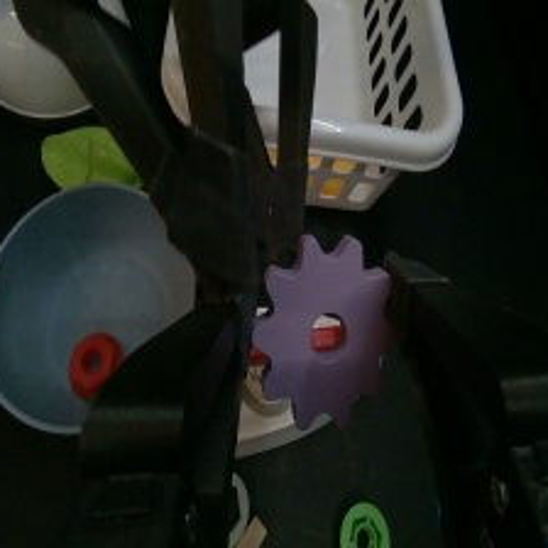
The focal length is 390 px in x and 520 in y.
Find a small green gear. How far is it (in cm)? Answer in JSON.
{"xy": [358, 524], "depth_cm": 25.0}
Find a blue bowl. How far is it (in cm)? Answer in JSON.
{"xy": [86, 289], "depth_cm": 27.0}
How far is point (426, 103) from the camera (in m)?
0.29
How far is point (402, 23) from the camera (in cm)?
34.2
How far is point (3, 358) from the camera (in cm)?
21.8
